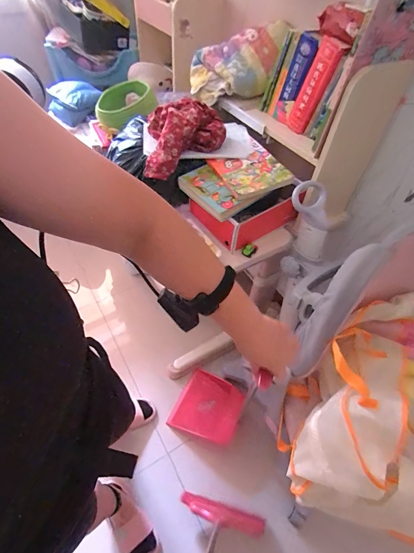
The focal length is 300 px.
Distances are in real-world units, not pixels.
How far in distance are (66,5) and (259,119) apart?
3.507 feet

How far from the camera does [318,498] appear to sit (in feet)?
1.947

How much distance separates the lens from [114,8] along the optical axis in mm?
1265

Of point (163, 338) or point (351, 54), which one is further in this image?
point (163, 338)

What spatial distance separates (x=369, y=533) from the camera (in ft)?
3.343

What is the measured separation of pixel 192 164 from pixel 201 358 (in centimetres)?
78.5

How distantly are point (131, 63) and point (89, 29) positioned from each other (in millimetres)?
225

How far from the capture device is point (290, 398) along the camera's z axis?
0.728 meters

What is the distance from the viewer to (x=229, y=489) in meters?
1.018

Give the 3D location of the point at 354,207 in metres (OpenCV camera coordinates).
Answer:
(0.449, -0.210, 0.914)

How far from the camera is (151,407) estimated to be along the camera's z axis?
3.824ft

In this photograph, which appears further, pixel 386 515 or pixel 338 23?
pixel 338 23

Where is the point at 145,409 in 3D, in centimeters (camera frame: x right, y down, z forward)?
(-23.4, 50.8, 114.9)

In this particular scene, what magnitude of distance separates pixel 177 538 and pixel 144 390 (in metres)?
0.473

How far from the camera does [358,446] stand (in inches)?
19.81

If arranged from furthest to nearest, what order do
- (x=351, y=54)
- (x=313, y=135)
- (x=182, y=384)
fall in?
(x=182, y=384) → (x=313, y=135) → (x=351, y=54)

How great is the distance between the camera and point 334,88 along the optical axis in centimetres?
69.8

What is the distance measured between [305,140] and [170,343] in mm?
922

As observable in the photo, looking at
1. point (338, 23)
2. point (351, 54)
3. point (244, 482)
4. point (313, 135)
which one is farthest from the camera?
point (244, 482)

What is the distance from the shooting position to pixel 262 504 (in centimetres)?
100.4

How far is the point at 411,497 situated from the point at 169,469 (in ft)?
2.613

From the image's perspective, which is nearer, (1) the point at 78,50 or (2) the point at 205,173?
(2) the point at 205,173

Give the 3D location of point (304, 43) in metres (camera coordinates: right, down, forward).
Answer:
(0.231, -0.553, 0.712)
